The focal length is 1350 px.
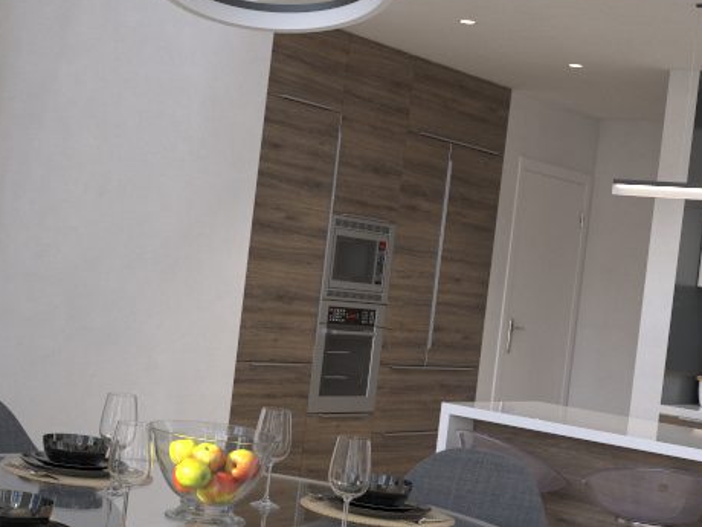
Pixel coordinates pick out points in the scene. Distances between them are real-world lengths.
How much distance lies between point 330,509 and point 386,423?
4256 millimetres

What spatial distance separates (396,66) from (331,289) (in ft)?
4.04

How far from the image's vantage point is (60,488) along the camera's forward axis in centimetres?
293

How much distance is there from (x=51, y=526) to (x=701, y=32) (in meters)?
4.31

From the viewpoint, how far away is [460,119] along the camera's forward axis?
7.66 metres

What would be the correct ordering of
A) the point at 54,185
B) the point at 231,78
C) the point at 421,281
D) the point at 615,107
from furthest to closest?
the point at 615,107, the point at 421,281, the point at 231,78, the point at 54,185

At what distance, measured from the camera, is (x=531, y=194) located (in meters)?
8.41

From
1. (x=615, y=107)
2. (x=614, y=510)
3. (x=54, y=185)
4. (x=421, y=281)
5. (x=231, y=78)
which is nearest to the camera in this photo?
(x=614, y=510)

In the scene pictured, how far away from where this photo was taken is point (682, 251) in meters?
6.88

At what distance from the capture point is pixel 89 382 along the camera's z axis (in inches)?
216

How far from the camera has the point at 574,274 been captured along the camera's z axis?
898 centimetres

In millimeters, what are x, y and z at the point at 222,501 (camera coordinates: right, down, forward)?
(-263, 485, 2740)

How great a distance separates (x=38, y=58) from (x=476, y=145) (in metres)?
3.32

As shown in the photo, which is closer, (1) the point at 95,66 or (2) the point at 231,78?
(1) the point at 95,66

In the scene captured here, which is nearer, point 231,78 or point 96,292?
point 96,292

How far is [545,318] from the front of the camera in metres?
8.71

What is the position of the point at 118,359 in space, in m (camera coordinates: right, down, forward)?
(-0.98, 0.40, 5.62)

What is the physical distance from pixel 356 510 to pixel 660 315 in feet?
13.5

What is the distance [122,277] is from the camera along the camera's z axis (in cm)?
560

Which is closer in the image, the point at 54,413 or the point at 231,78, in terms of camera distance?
the point at 54,413

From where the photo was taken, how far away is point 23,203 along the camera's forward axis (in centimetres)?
512

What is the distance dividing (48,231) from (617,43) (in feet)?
9.15

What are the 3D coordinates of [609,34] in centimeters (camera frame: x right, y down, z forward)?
(114, -101, 616)
